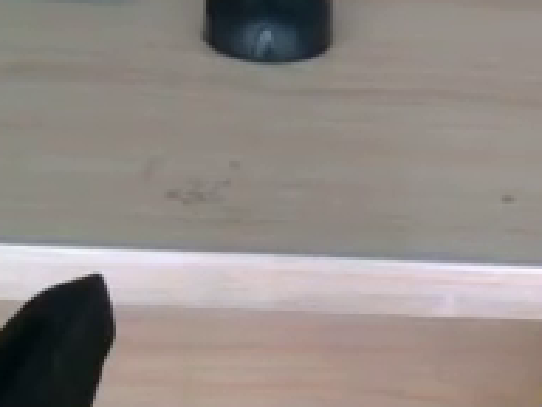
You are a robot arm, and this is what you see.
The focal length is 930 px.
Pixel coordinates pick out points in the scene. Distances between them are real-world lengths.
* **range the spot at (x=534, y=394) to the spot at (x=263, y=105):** 586mm
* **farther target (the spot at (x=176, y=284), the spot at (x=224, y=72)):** the spot at (x=224, y=72)
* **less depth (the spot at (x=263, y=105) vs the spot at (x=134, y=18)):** the spot at (x=263, y=105)
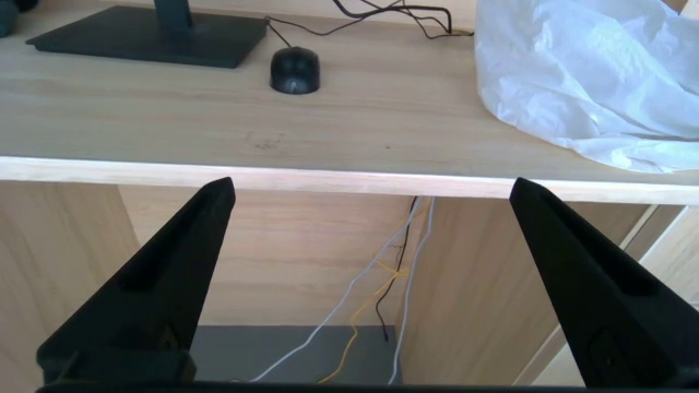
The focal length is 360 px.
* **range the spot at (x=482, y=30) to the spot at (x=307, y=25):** 293mm
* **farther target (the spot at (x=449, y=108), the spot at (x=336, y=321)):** the spot at (x=336, y=321)
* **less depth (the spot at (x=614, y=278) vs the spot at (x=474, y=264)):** the spot at (x=614, y=278)
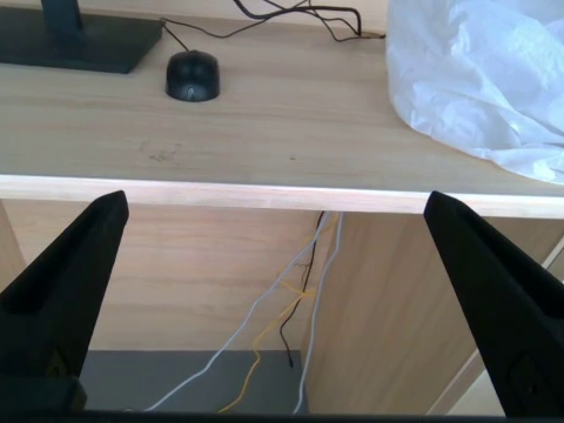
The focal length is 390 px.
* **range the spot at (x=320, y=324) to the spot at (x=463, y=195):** 733mm
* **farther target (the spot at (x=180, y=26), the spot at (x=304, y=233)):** the spot at (x=304, y=233)
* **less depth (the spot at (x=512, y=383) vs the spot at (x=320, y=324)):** the spot at (x=512, y=383)
